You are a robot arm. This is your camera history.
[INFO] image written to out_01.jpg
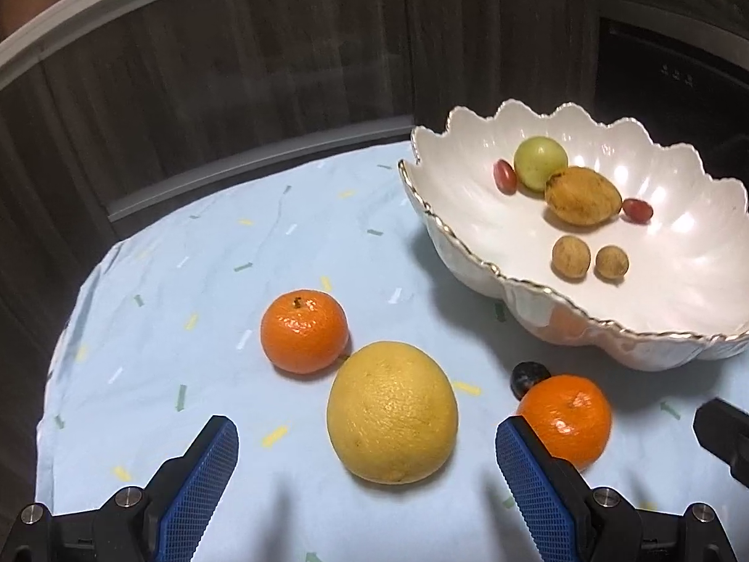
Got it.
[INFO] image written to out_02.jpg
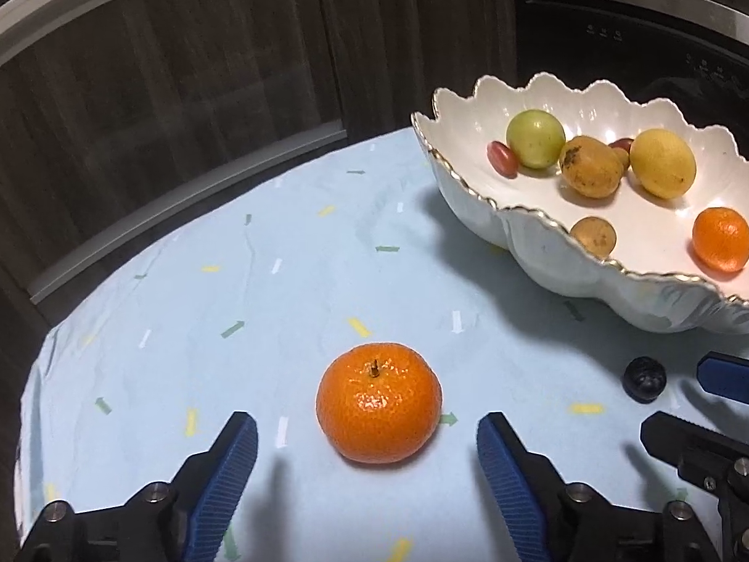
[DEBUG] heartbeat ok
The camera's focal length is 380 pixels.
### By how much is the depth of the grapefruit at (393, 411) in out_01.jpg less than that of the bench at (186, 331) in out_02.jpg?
3 inches.

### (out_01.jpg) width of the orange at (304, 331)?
2 inches.

